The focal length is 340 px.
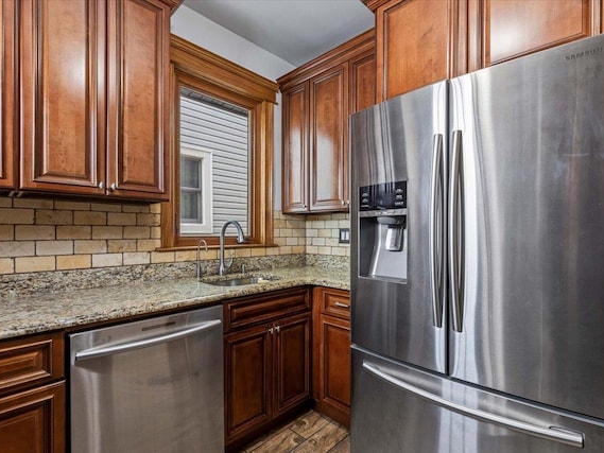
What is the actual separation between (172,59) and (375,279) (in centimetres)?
187

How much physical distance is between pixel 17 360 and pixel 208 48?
2171mm

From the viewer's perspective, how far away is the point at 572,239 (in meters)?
1.06

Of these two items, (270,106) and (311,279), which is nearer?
(311,279)

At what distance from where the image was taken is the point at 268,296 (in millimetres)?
1945

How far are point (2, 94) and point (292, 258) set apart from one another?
2.14m

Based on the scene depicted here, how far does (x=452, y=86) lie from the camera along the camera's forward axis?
1.29 meters

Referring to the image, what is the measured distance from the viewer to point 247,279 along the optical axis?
7.90ft

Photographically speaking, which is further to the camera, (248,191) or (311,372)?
(248,191)

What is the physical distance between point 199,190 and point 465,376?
2004 millimetres

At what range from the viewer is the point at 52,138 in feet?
4.69

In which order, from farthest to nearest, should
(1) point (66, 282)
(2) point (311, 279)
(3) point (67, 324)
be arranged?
1. (2) point (311, 279)
2. (1) point (66, 282)
3. (3) point (67, 324)

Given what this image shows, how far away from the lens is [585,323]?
40.9 inches

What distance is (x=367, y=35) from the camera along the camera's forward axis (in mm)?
2241

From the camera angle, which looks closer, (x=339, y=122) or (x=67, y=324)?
(x=67, y=324)

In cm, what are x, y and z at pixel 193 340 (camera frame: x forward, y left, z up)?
(156, 51, -53)

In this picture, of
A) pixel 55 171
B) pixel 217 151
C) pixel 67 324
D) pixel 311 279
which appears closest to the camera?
pixel 67 324

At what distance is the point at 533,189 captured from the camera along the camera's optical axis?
112 centimetres

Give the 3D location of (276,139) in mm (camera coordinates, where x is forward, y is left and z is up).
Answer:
(2860, 219, 742)

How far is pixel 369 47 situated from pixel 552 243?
1752 millimetres

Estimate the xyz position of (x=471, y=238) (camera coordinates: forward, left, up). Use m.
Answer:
(1.24, -0.62, -0.04)

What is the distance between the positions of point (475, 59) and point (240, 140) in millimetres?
1760

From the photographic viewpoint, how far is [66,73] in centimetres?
146
